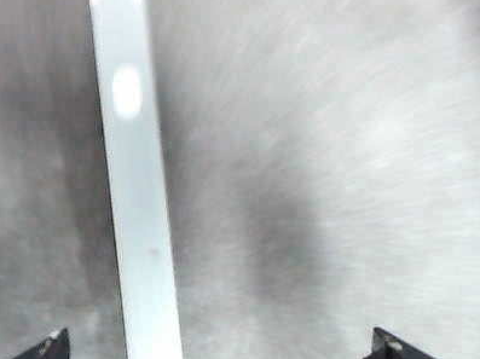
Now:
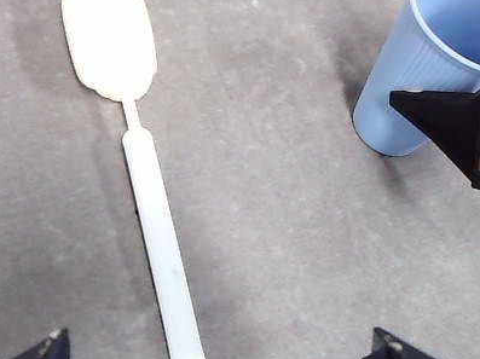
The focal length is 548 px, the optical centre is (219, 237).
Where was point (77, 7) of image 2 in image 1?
out of view
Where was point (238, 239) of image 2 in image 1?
[265, 197]
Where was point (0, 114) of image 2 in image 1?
out of view
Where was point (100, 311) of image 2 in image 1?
[24, 302]
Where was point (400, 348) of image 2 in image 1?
on the gripper
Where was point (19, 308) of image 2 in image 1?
out of view
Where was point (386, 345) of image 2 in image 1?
on the gripper
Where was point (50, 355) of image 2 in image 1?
on the gripper
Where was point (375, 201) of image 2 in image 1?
out of view
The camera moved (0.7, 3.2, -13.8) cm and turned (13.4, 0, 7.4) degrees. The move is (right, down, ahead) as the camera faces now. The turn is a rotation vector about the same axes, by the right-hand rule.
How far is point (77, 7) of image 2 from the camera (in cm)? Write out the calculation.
Match in image 1: out of view, so can't triangulate
Depth by eye ≈ 35.0 cm
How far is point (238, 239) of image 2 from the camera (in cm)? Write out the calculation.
Match in image 1: (265, 197)
Lens distortion: small
Without the rotation = (265, 197) rotated by (-13.4, 0, -7.4) degrees = (268, 320)
Shift in y = 320 - 239 = 81 px
Pixels from centre = 320 - 237 = 83 px
Depth = (focal length × move down - pixels from centre × move ahead) / shift = (548 × 3.2 - 83 × (-13.8)) / 81 = (1753.6 - (-1145.4)) / 81 = 2899 / 81 = 35.8 cm
